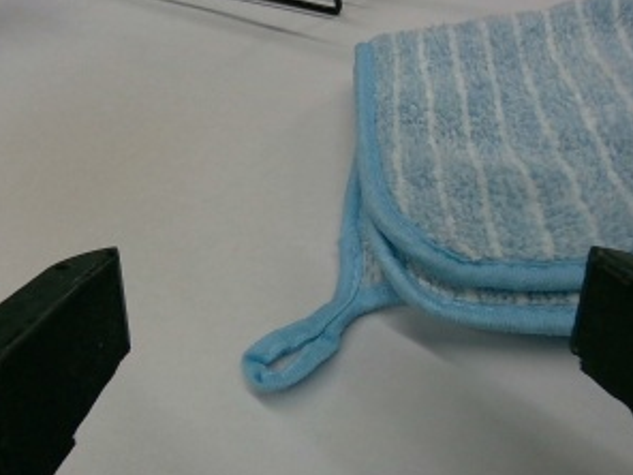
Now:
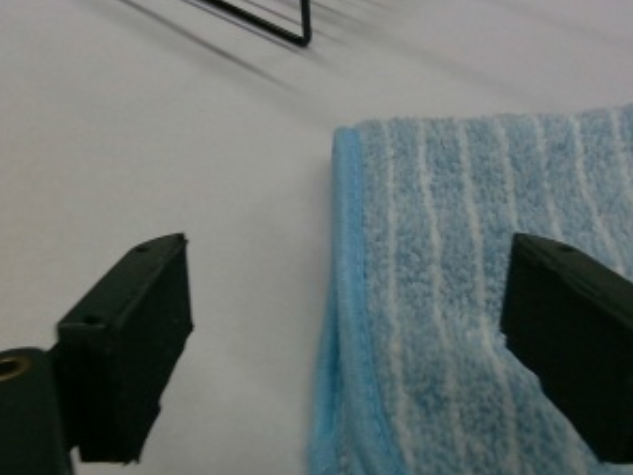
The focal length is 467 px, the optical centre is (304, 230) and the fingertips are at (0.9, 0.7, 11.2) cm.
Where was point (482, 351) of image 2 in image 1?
[465, 158]
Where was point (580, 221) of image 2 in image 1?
[548, 74]
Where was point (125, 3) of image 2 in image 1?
[202, 9]
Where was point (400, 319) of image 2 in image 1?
[402, 142]
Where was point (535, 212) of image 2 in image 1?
[511, 73]
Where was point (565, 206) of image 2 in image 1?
[536, 66]
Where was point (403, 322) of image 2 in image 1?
[404, 143]
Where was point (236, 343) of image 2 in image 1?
[287, 193]
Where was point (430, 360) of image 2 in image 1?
[423, 159]
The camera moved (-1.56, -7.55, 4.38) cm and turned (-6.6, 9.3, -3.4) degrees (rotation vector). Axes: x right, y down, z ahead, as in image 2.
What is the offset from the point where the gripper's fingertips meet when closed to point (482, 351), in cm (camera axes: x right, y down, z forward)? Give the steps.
In image 1: (465, 158)
Lens distortion: small
Without the rotation = (465, 158) rotated by (6.6, -9.3, 3.4) degrees = (392, 113)
Parallax in y = 113 - 351 = -238 px
Pixels from centre = 113 - 230 = -117 px
Depth = (focal length * move down - pixels from centre * move ahead) / parallax = (467 * (-7.55) - (-117) * 4.38) / (-238) = (-3525.85 - (-512.46)) / (-238) = -3013.39 / (-238) = 12.7 cm
Right of the camera = (x - centre x) * depth / focal length = (482 - 304) * 12.7 / 467 = 4.8 cm
Down from the camera = (y - centre y) * depth / focal length = (351 - 230) * 12.7 / 467 = 3.3 cm
From the fingertips = (right, down, depth) - fingertips = (4.8, 3.3, 12.7) - (0.9, 0.7, 11.2) = (3.9, 2.6, 1.5) cm
Would closing now pinch that exact spot? no
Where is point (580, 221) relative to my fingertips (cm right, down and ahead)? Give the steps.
In image 1: (548, 74)
Lens distortion: small
Without the rotation = (548, 74) rotated by (6.6, -9.3, 3.4) degrees = (476, 37)
Parallax in y = 37 - 221 = -184 px
Pixels from centre = 37 - 230 = -193 px
Depth = (focal length * move down - pixels from centre * move ahead) / parallax = (467 * (-7.55) - (-193) * 4.38) / (-184) = (-3525.85 - (-845.34)) / (-184) = -2680.51 / (-184) = 14.6 cm
Right of the camera = (x - centre x) * depth / focal length = (580 - 304) * 14.6 / 467 = 8.6 cm
Down from the camera = (y - centre y) * depth / focal length = (221 - 230) * 14.6 / 467 = -0.3 cm
From the fingertips = (right, down, depth) - fingertips = (8.6, -0.3, 14.6) - (0.9, 0.7, 11.2) = (7.7, -1.0, 3.4) cm
Would closing now pinch that exact spot? no
